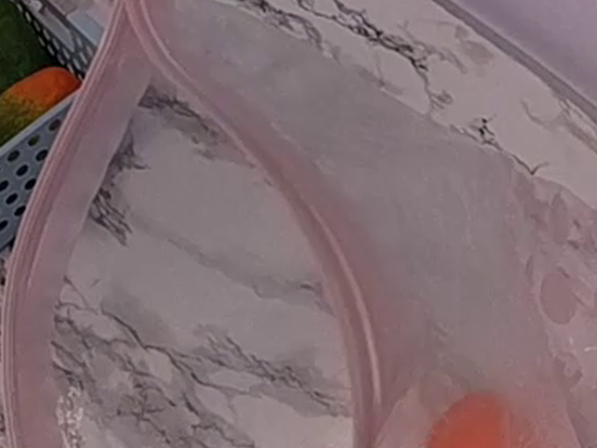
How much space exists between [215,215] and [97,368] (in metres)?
0.121

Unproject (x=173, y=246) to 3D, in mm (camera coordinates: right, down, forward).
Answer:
(-77, 14, 386)

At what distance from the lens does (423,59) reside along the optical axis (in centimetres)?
46.6

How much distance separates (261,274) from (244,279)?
1.1cm

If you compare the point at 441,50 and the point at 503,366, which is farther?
the point at 441,50

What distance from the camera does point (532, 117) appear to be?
0.441m

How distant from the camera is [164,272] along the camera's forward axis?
0.378 m

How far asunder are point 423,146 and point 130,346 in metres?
0.231

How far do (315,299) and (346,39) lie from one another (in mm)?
216

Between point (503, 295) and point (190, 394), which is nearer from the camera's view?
point (190, 394)

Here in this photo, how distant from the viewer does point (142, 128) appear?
1.409 feet

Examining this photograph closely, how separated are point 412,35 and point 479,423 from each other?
301mm

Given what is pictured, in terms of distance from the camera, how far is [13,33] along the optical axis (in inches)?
15.56

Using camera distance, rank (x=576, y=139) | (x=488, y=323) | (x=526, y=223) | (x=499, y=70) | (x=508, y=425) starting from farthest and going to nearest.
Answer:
(x=499, y=70)
(x=576, y=139)
(x=526, y=223)
(x=488, y=323)
(x=508, y=425)

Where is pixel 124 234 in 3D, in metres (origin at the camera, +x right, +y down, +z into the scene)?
(-0.110, 0.007, 0.389)

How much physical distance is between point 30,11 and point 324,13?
0.233 meters

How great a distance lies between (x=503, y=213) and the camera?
39.6 centimetres

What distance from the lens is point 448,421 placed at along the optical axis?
32.6 cm

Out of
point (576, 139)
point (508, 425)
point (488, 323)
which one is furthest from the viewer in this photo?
point (576, 139)

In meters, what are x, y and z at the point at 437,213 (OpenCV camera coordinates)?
(0.088, -0.006, 0.392)

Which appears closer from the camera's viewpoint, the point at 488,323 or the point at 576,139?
the point at 488,323

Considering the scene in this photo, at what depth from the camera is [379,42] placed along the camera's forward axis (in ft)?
1.552

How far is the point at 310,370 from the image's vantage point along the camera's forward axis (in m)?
0.352
